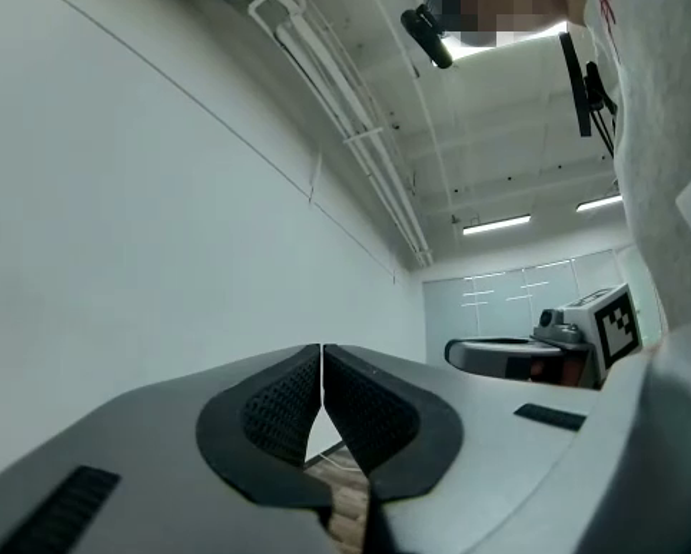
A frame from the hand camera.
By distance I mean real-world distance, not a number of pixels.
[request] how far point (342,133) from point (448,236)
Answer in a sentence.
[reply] The distance of point (342,133) from point (448,236) is about 369.7 cm.
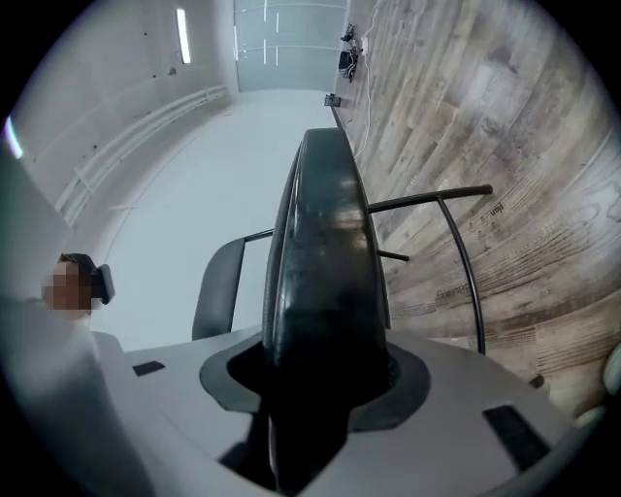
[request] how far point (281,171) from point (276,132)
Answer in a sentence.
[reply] The distance of point (281,171) from point (276,132) is about 88.4 cm.
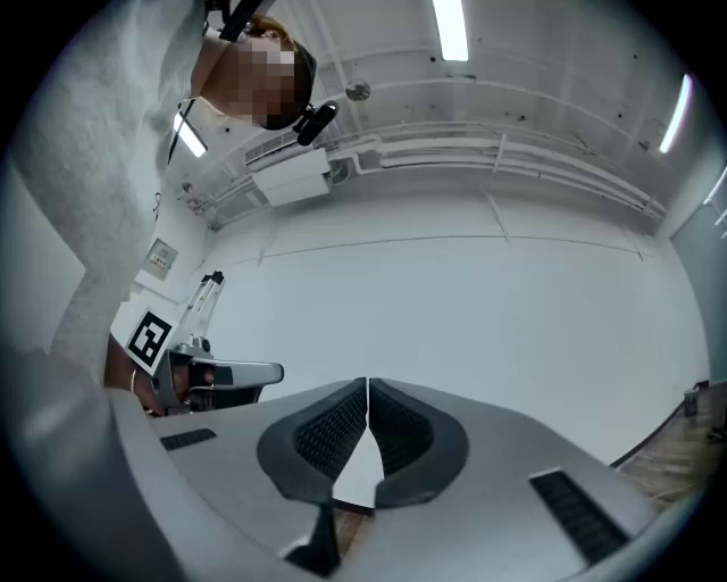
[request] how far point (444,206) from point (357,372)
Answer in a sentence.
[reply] The distance of point (444,206) from point (357,372) is about 167.2 cm.
